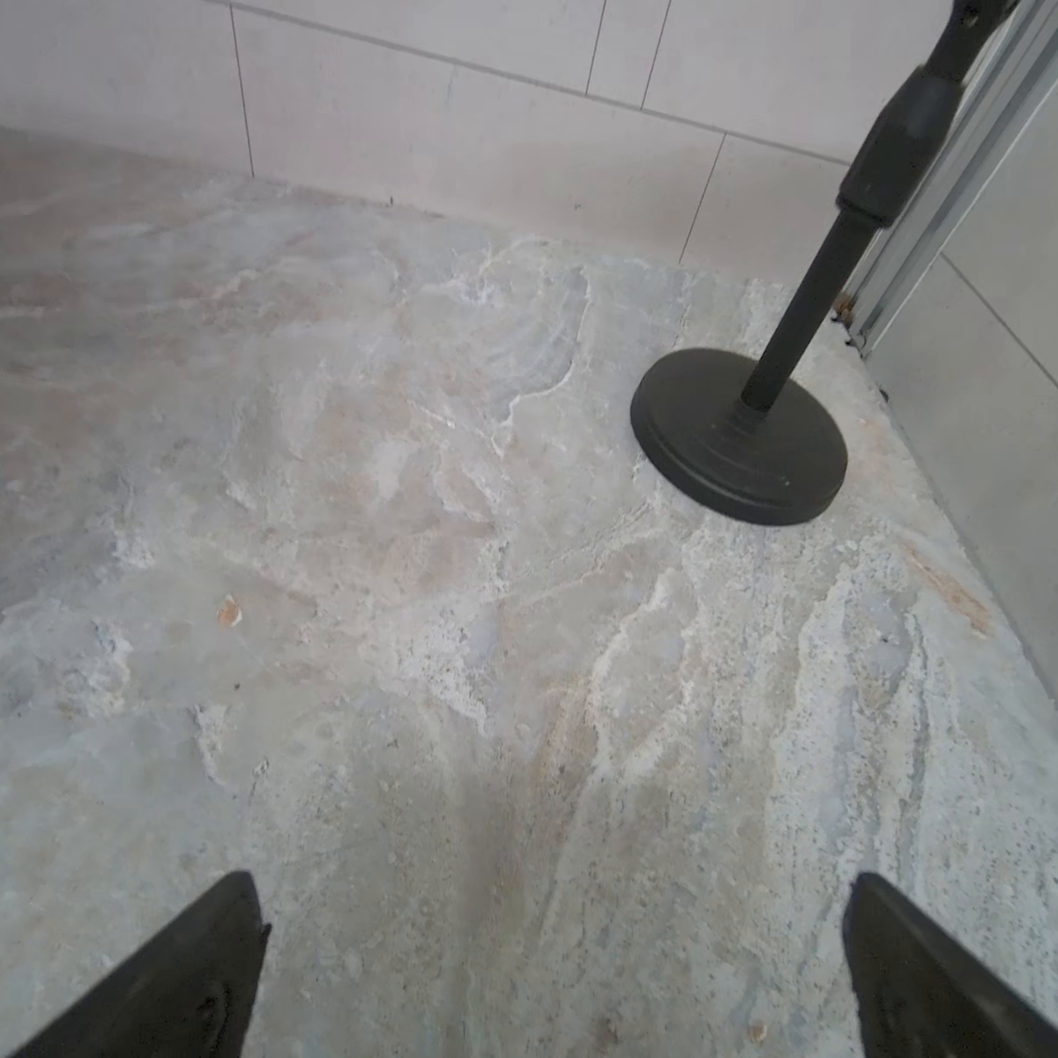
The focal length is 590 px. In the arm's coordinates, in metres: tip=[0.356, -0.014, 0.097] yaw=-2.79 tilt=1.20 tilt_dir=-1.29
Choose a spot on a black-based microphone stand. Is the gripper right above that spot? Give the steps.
Black-based microphone stand: at (739, 440)
Spot straight below the gripper: (481, 990)
Gap right in the image ≈ 0.105 m
Gap up in the image ≈ 0.208 m
Image right, in the arm's axes = (cos(yaw), sin(yaw)) = (cos(-2.79), sin(-2.79)) = (-0.939, -0.344)
Image up, in the arm's axes = (-sin(yaw), cos(yaw)) = (0.344, -0.939)
Move = gap right · image right + gap up · image up = 0.105 · (-0.939, -0.344) + 0.208 · (0.344, -0.939) = (-0.027, -0.231) m
New position = tip + move = (0.356, -0.014) + (-0.027, -0.231) = (0.329, -0.245) m
Distance to move = √((-0.027)² + (-0.231)²) = 0.233 m
Lined up (within 0.02 m)? 0.233 ≥ 0.02, so no
